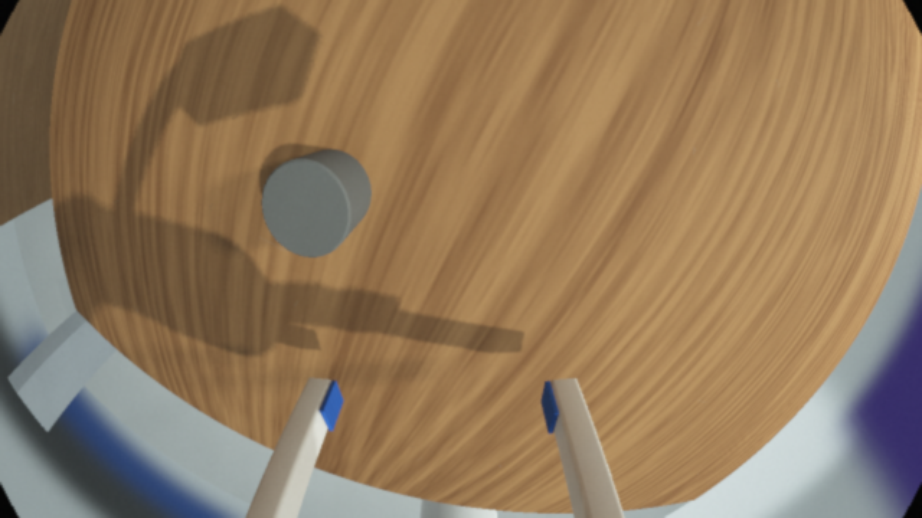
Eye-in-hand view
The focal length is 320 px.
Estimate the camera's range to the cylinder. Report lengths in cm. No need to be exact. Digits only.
8
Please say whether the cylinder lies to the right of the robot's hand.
no
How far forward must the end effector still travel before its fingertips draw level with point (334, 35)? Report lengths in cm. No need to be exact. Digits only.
2
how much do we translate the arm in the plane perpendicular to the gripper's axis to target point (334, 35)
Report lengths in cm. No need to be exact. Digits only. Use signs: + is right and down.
(-3, -12)
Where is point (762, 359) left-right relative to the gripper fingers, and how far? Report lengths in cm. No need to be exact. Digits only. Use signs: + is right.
21
